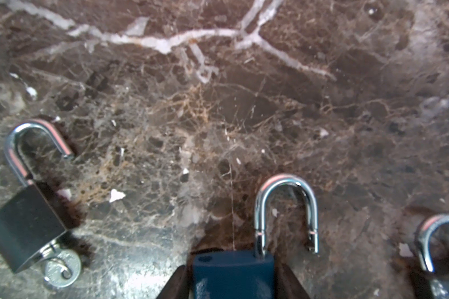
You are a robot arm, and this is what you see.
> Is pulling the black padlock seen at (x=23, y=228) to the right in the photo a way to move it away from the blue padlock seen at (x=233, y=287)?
no
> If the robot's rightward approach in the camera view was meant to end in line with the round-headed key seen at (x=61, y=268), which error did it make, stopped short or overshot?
overshot
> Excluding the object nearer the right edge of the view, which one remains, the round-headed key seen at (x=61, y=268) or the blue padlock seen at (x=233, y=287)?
the round-headed key
